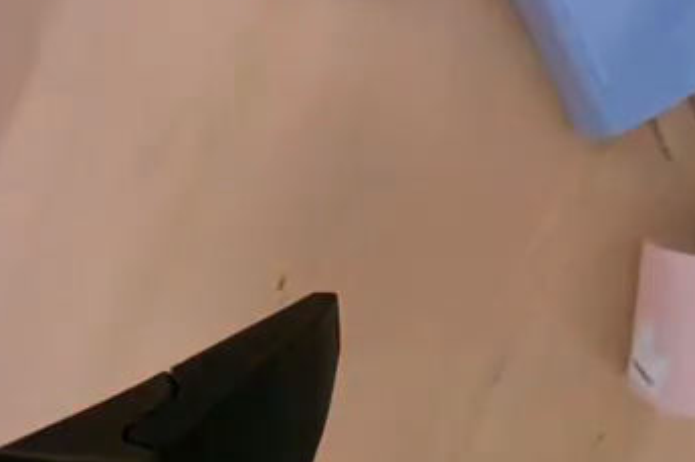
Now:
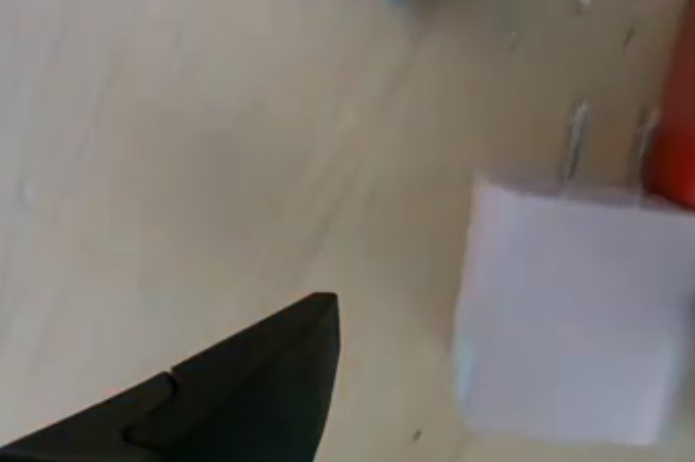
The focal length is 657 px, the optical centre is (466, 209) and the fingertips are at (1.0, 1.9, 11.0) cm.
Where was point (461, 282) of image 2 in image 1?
[630, 319]
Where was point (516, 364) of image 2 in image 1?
out of view
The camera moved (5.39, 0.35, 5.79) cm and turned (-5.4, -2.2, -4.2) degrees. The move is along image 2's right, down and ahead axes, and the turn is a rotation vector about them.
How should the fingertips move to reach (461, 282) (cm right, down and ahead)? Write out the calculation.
In image 1: (630, 319)
Lens distortion: small
With the camera's turn undone = (630, 319) rotated by (5.4, 2.2, 4.2) degrees = (649, 270)
Disparity in x = 649 − 461 = 188 px
Pixels from centre = 649 − 466 = 183 px
Depth = (focal length × move right − pixels from centre × move ahead) ÷ disparity = (657 × 5.39 − 183 × 5.79) ÷ 188 = (3541.23 − 1059.57) ÷ 188 = 2481.66 ÷ 188 = 13.2 cm
Right of the camera = (x − centre x) × depth ÷ focal length = (461 − 466) × 13.2 ÷ 657 = -0.1 cm
Down from the camera = (y − centre y) × depth ÷ focal length = (282 − 209) × 13.2 ÷ 657 = 1.5 cm
From the fingertips = (right, down, depth) − fingertips = (-0.1, 1.5, 13.2) − (1.0, 1.9, 11.0) = (-1.1, -0.4, 2.2) cm
Between the fingers? no
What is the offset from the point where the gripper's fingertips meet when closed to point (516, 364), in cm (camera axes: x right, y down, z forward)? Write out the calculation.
In image 1: out of view, so can't triangulate
Estimated depth ≈ 11.1 cm
Right of the camera = (x − centre x) × depth ÷ focal length = (516 − 466) × 11.1 ÷ 657 = 0.8 cm
Down from the camera = (y − centre y) × depth ÷ focal length = (364 − 209) × 11.1 ÷ 657 = 2.6 cm
From the fingertips = (right, down, depth) − fingertips = (0.8, 2.6, 11.1) − (1.0, 1.9, 11.0) = (-0.2, 0.7, 0.1) cm
Between the fingers? yes
